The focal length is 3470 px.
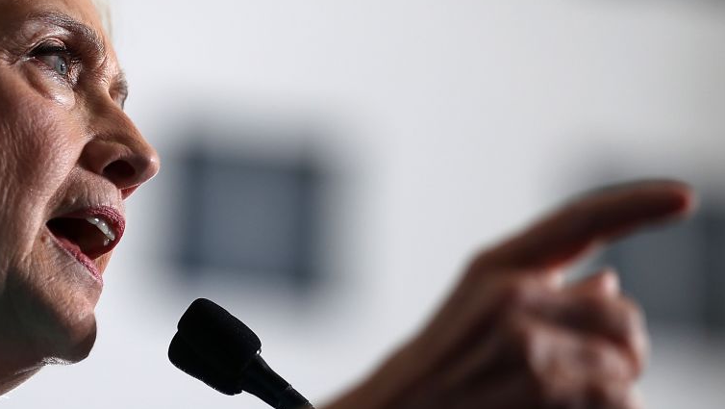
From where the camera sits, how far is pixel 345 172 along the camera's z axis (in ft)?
59.0

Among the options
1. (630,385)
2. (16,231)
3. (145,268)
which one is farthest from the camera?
(145,268)

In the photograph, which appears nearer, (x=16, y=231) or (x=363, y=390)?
(x=363, y=390)

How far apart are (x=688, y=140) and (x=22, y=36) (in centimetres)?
1579

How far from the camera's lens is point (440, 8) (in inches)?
725

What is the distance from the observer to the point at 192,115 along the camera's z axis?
686 inches

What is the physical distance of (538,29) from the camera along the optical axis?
1877 centimetres

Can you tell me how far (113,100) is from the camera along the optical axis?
342 cm

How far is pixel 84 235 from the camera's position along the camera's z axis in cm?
323

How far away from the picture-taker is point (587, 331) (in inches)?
72.8

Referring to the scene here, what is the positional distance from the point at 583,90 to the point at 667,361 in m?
1.56

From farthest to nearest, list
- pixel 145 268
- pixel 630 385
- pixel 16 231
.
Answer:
1. pixel 145 268
2. pixel 16 231
3. pixel 630 385

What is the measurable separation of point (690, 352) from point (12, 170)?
51.3 feet

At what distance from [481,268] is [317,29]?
1612cm

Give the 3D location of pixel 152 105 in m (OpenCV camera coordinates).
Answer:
(-1.05, -0.49, 17.25)

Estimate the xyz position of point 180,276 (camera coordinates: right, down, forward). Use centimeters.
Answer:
(-89, 35, 1695)

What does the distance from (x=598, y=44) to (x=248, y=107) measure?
2.38 m

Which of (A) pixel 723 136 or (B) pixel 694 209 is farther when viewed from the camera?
(A) pixel 723 136

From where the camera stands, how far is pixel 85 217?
10.4 ft

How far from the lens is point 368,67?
18141 mm

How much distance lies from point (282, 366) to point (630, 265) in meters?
2.00

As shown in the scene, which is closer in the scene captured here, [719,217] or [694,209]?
[694,209]

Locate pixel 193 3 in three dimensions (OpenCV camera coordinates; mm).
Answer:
(-859, -1023, 17631)
